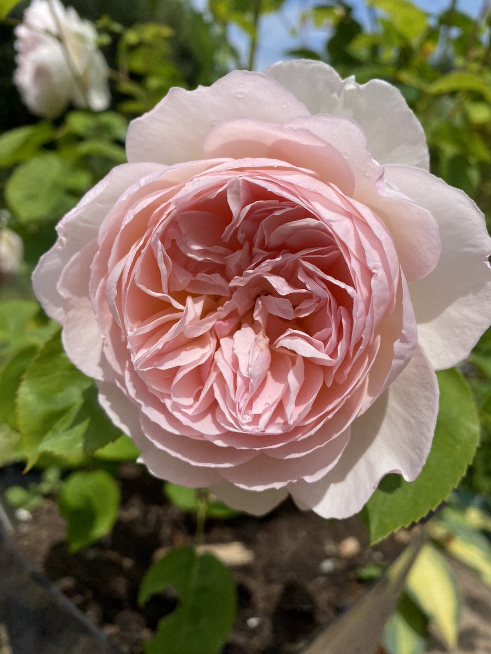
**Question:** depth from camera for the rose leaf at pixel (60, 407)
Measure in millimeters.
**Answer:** 189 mm

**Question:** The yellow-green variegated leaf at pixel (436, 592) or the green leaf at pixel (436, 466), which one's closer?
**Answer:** The green leaf

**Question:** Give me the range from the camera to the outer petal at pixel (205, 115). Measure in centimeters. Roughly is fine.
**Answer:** 16 cm

